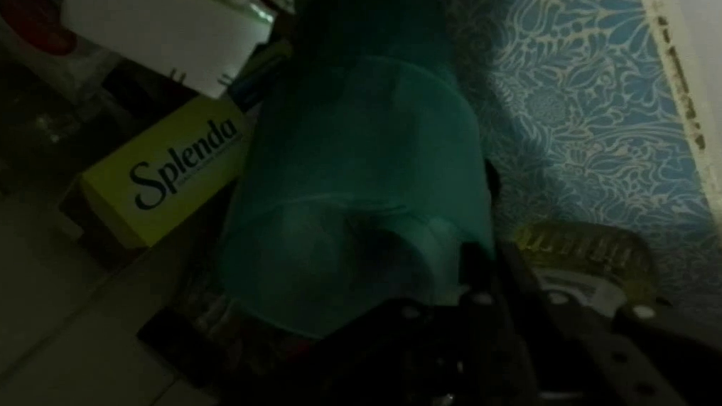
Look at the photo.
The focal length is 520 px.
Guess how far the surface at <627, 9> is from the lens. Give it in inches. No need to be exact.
8 in
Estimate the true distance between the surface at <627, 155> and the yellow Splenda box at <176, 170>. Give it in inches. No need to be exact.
9 in
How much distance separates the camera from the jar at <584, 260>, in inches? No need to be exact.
10 in
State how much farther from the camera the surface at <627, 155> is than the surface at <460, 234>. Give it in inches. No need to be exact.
4 in
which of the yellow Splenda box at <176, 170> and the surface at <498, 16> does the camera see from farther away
the yellow Splenda box at <176, 170>
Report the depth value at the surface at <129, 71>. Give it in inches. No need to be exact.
12 in
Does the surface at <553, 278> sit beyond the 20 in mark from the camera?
no
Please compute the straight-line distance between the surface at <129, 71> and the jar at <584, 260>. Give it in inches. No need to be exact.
11 in
